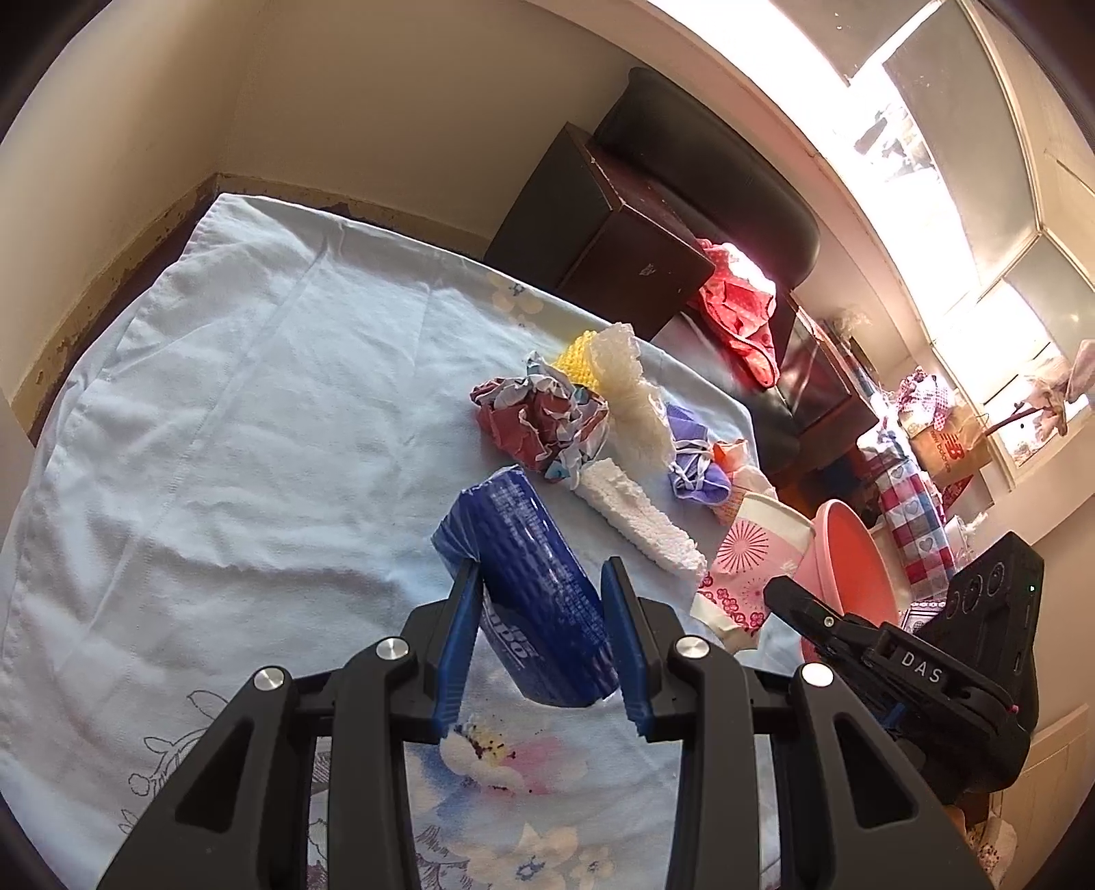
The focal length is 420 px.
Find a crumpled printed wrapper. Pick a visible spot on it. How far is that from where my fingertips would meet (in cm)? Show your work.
Where the fingertips would meet: pixel (543, 575), depth ≈ 13.1 cm
Crumpled printed wrapper: pixel (541, 421), depth ≈ 20.7 cm
Ahead = object depth - fingertip depth = 20.7 - 13.1 = 7.6 cm
Right of the fingertips ≈ -0.1 cm
Down from the fingertips ≈ -5.6 cm
Total distance = √(ahead² + right² + down²) = √(7.6² + (-0.1)² + (-5.6)²) = 9.4 cm
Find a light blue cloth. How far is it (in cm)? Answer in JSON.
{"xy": [238, 425], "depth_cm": 15.9}
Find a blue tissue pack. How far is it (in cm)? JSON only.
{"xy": [525, 577], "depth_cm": 11.4}
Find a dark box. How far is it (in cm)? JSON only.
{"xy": [603, 227], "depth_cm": 48.7}
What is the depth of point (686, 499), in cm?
28.0
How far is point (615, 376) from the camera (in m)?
0.261
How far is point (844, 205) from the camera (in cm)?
98.5
